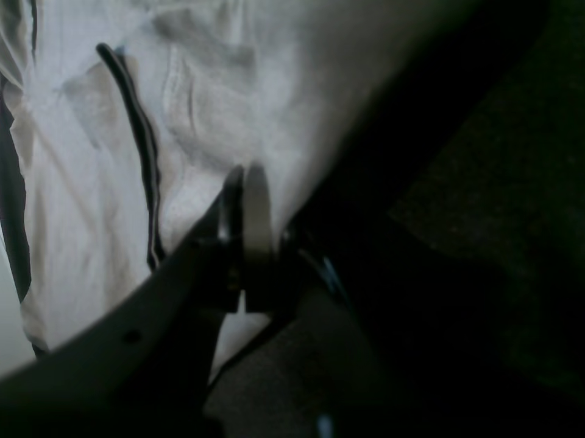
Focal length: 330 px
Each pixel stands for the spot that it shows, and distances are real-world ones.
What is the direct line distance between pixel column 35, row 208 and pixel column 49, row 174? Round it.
around 10 centimeters

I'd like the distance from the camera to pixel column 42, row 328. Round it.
around 55 centimeters

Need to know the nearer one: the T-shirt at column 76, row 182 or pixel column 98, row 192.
pixel column 98, row 192

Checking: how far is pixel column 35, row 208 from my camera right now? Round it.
around 38 centimeters

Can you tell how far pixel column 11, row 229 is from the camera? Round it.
around 47 centimeters

